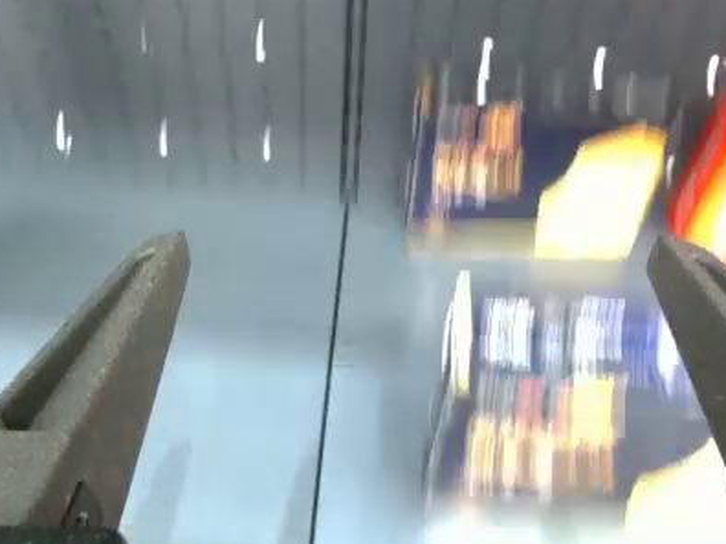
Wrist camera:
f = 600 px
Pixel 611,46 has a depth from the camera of 38 centimeters.
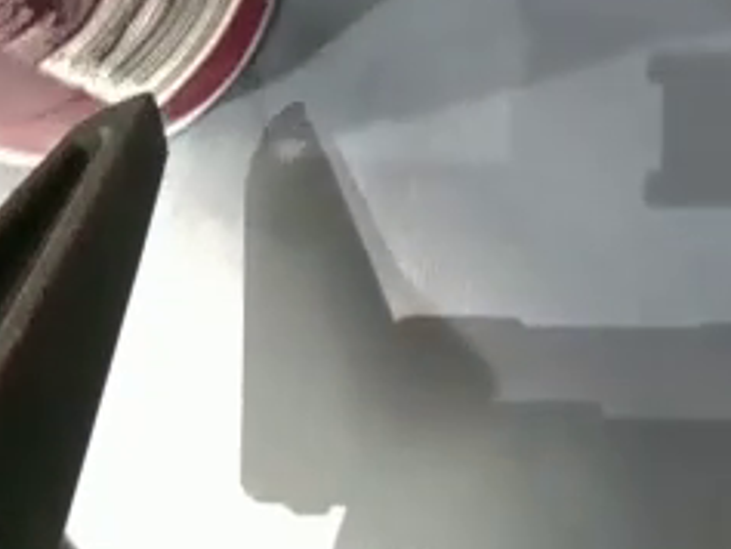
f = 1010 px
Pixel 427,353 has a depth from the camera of 17 centimeters.
